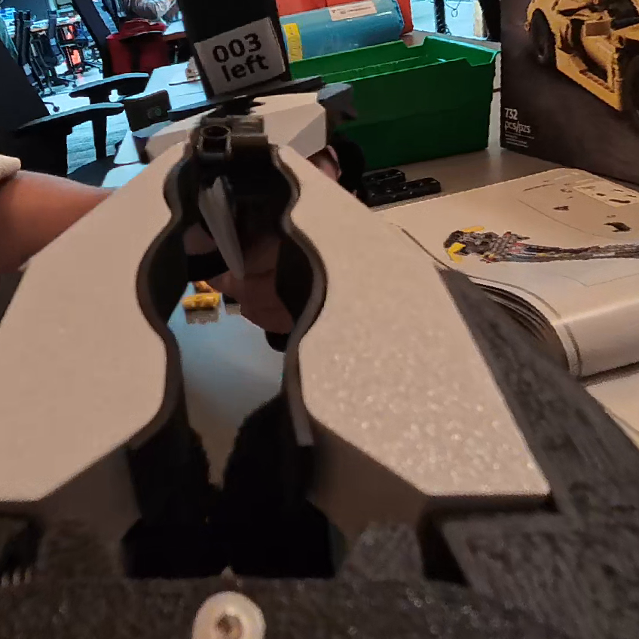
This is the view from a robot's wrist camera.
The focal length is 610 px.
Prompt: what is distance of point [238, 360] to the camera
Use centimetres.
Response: approximately 37.5 centimetres

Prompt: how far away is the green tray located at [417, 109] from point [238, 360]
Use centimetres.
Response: approximately 36.6 centimetres

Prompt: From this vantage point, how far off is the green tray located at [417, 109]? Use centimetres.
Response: approximately 60.9 centimetres

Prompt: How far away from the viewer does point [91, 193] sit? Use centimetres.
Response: approximately 42.1 centimetres

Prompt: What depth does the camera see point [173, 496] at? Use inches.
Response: approximately 11.0 inches

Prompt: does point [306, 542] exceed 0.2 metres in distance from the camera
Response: yes

